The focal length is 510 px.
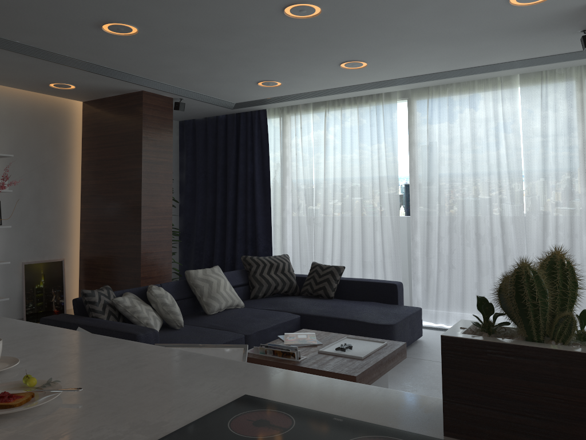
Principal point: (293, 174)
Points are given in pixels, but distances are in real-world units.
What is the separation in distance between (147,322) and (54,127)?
323cm

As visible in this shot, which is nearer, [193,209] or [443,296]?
[443,296]

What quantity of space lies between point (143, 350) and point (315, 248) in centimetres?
459

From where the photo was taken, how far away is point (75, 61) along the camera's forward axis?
441 cm

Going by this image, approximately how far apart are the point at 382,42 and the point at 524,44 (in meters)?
1.17

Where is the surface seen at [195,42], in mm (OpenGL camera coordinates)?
(-768, 1039, -3979)

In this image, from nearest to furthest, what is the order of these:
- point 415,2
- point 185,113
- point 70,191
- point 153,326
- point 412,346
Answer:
point 415,2 → point 153,326 → point 412,346 → point 70,191 → point 185,113

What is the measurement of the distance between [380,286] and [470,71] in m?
2.28

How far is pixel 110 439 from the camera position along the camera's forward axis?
104 centimetres

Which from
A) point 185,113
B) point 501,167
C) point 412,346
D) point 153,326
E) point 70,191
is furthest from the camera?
point 185,113

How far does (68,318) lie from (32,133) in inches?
116

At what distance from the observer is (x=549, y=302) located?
99 cm

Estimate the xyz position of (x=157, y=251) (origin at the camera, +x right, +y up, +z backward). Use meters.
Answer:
(-1.50, -0.85, -5.60)

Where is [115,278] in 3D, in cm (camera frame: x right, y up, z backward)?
(-196, -114, -559)

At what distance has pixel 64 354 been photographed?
1.66 metres

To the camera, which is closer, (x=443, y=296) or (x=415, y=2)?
(x=415, y=2)

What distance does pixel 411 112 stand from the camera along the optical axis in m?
5.62

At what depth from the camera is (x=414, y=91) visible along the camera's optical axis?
5.62 metres

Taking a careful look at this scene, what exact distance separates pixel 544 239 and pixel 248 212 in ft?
11.6

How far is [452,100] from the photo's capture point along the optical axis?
5.36m

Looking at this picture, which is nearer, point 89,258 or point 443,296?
point 443,296

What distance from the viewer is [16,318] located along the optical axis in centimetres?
540

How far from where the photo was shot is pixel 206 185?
7132mm
